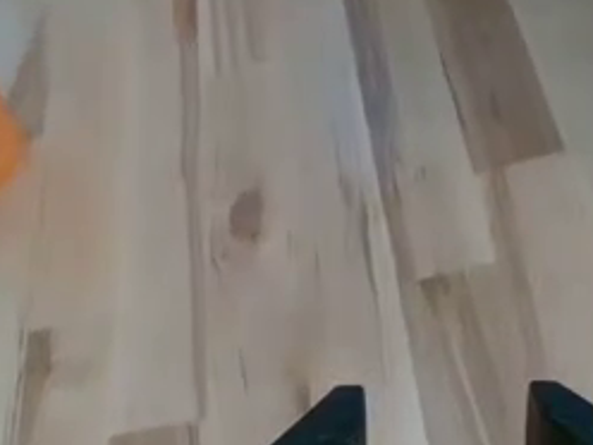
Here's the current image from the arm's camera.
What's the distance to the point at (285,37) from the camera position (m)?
Somewhere near 0.452m.
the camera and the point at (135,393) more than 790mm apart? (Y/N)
N
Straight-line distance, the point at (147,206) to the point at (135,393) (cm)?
~10.3cm
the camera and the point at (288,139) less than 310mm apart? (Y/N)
N
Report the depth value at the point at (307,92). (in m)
Estimated at 0.421m.
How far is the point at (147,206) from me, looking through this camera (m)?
Somewhere near 0.404m.
